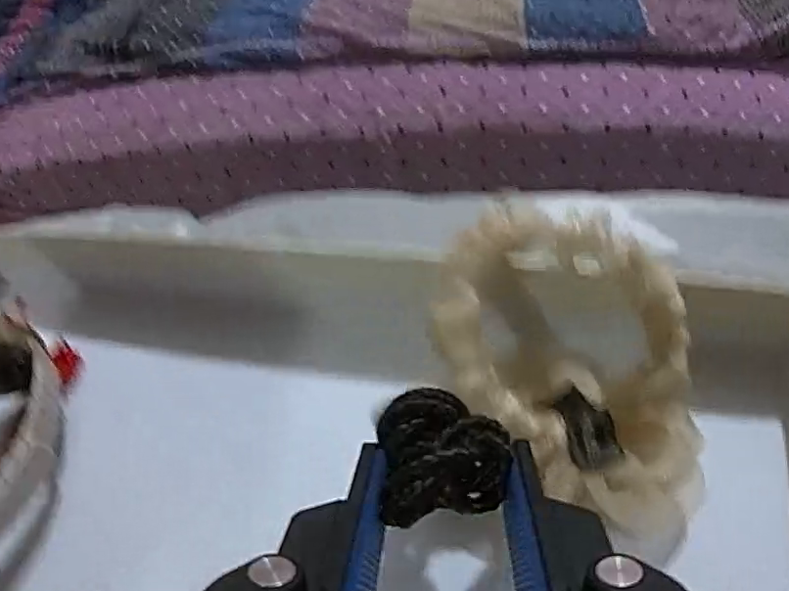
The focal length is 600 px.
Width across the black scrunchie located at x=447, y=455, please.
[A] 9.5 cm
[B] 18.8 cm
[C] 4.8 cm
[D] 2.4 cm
[D] 2.4 cm
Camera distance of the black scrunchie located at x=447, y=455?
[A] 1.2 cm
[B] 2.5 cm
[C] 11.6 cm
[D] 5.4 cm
[C] 11.6 cm
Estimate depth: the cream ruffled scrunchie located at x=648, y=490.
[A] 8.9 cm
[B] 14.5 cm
[B] 14.5 cm
